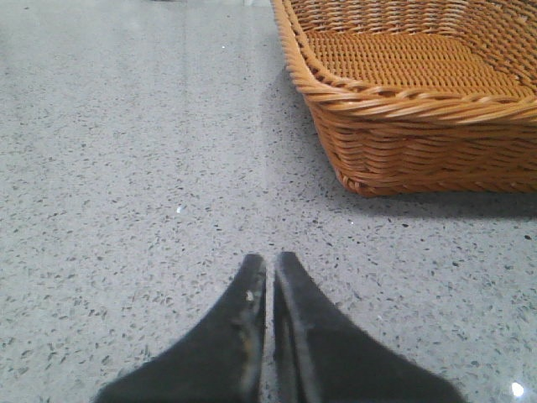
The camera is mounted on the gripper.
Should the arm shift up or down, in the image from its camera, to be aimed at the brown wicker basket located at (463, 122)? up
Give the depth of the brown wicker basket relative to the camera. Give it in mm. 163 mm
How far left/right must the TCP travel to sit in line with the brown wicker basket? Give it in mm. right by 77 mm
